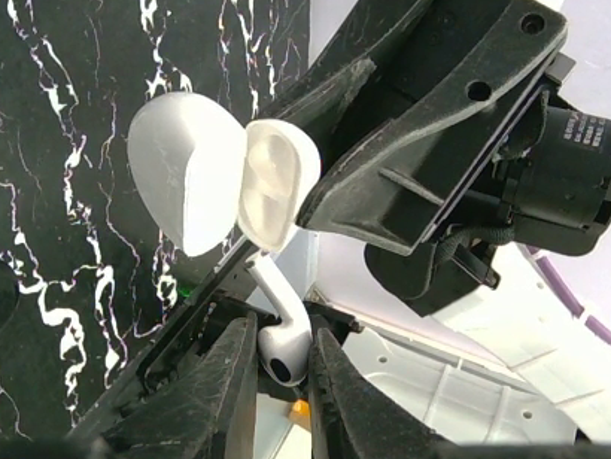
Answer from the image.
Check whether the distance from the camera to point (142,312) exceeds 94cm. -> No
distance point (127,112) and point (100,155)
Answer in centimetres. A rough figure will do. -> Around 3cm
Quick one: depth of point (595,161)? Answer in centimetres. A rough figure will do. -> Around 29cm
Please compute the straight-line distance between point (142,312) and point (575,328). Answer in centimetres. A rough figure will do. -> Around 32cm
Which is closer to the camera if you compare point (127,112) and point (541,422)? -> Point (127,112)
Please tell me the depth of point (100,155) as seen from the camera. Answer in centimetres. A rough figure will do. -> Around 36cm
Roughly how far is point (541,422) from point (595,161) in the actual scene? Answer in centimetres. A rough figure will do. -> Around 27cm
